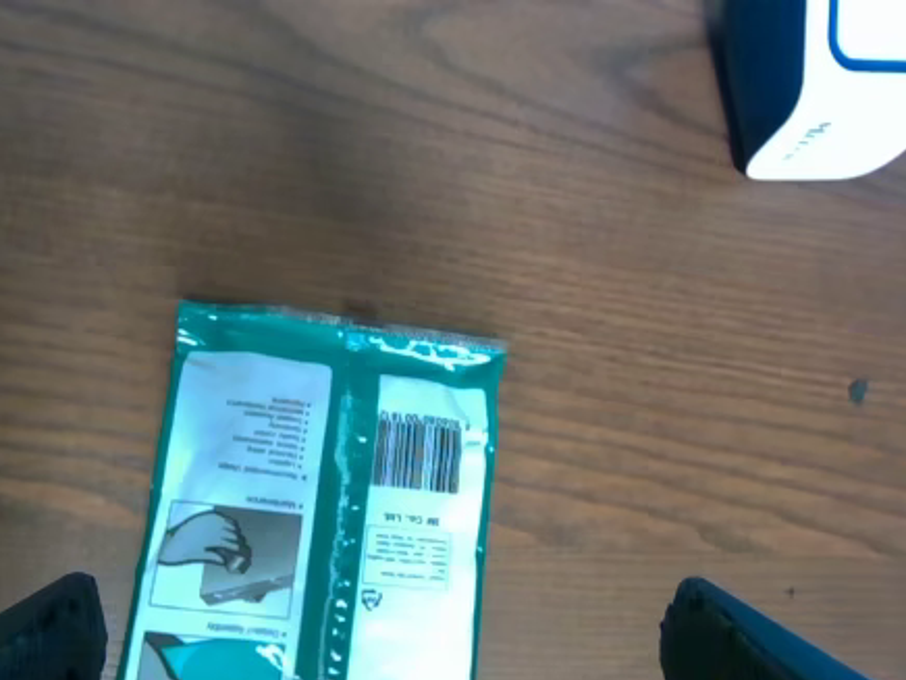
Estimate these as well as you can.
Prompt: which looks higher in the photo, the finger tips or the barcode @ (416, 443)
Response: the barcode @ (416, 443)

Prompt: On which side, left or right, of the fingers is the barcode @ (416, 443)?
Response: right

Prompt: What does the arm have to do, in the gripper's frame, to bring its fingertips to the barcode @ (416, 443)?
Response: right 1.2 centimeters, down 7.5 centimeters and forward 16.5 centimeters

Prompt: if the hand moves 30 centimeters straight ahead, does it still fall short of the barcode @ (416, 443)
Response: no

